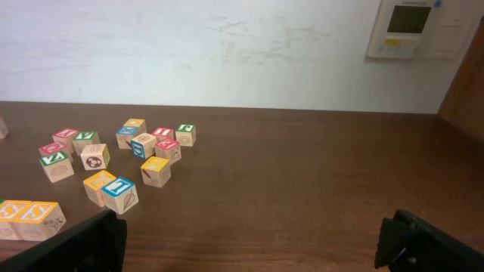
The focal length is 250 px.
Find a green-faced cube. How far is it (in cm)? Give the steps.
Position in the image: (185, 132)
Edges: (185, 125), (185, 146)
Apparent size = 146 - 125 = 21 px
Real size ≈ 3.9 cm
Distance from the camera = focal length · real size / apparent size = 250 · 3.9 / 21 = 46.4 cm
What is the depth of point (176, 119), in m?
0.55
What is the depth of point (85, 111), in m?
0.57
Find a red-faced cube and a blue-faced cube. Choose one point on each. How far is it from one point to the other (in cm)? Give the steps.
Red-faced cube: at (167, 147), depth ≈ 39.5 cm
Blue-faced cube: at (119, 195), depth ≈ 29.9 cm
Gap in the image plane ≈ 6.2 cm
Depth gap = 39.5 - 29.9 = 9.6 cm
Total distance = √(gap in the image plane² + depth gap²) = √(6.2² + 9.6²) = 11.4 cm
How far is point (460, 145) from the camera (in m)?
0.51
